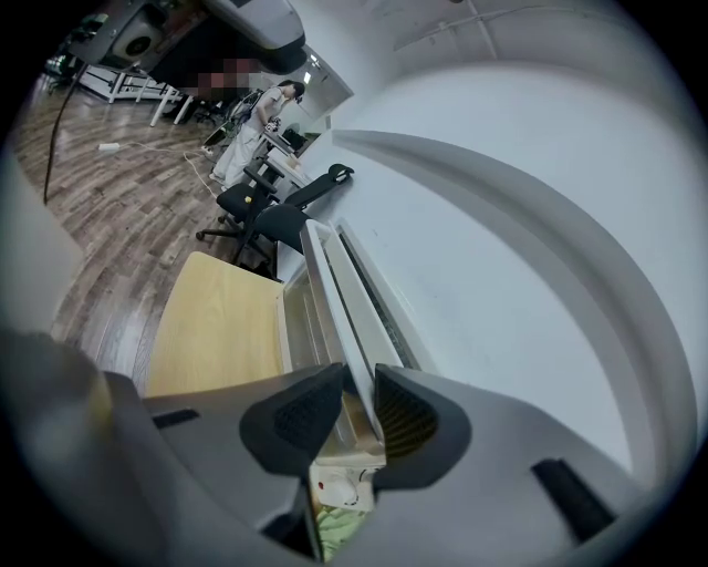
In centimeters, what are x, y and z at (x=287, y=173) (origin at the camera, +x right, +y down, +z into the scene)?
(-72.5, -112.2, 145.8)

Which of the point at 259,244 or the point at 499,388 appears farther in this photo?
the point at 259,244

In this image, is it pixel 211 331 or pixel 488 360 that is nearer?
pixel 211 331

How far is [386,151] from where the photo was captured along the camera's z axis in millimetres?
1095

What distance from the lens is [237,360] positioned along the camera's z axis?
0.794 ft

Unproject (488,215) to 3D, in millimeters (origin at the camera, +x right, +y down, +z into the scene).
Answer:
(502, -259, 520)

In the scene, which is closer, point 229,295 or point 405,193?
point 229,295

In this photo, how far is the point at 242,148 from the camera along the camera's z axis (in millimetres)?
1346

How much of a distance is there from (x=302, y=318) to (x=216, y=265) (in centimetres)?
24.9

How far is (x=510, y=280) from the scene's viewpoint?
41.7 cm

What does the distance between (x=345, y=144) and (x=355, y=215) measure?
57.22 inches

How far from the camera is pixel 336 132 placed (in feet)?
6.01

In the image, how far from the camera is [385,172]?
100.4cm

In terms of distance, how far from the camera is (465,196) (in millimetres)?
605

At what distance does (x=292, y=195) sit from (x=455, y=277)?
56.37 inches

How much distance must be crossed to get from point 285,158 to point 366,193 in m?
1.23

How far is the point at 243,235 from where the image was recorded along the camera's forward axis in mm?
1239

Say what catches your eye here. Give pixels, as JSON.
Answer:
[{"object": "distant person", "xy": [252, 126]}]
